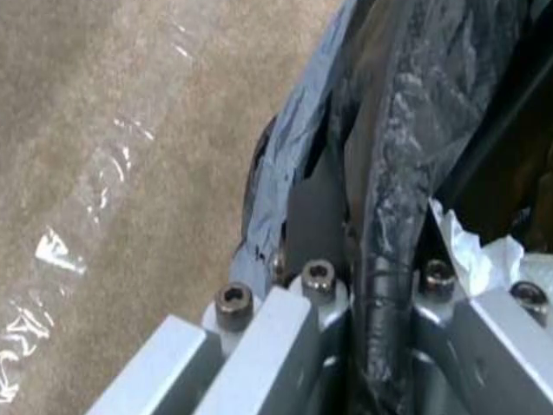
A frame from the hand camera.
### distance camera the spot at pixel (99, 80)
The camera sees the spot at pixel (99, 80) at a depth of 50.8 cm.

### Compare the depth of the spot at pixel (358, 396) and the spot at pixel (125, 243). Which is farther?
In terms of distance to the camera, between the spot at pixel (358, 396) and the spot at pixel (125, 243) the larger belongs to the spot at pixel (125, 243).

### At what distance from the camera does the spot at pixel (274, 35) appear?
From the lens, the spot at pixel (274, 35) is about 58.5 cm away.

### Tell me if the spot at pixel (22, 252) is farther away than the spot at pixel (236, 52).
No

### What depth would a depth sensor at the camera report for the spot at pixel (227, 40)?
The z-distance from the camera to the spot at pixel (227, 40) is 56.5 cm.

